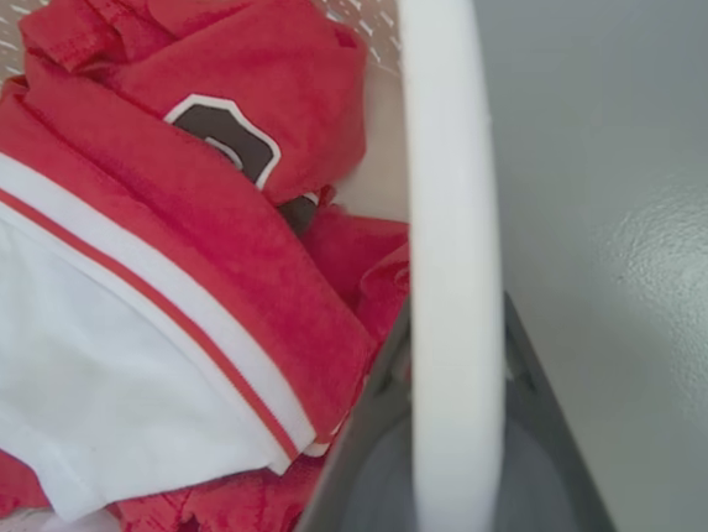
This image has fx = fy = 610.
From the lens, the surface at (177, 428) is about 0.18 m away.
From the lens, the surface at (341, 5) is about 0.18 m away.
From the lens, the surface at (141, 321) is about 0.17 m away.
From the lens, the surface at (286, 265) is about 0.18 m away.
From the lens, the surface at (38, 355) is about 0.18 m away.
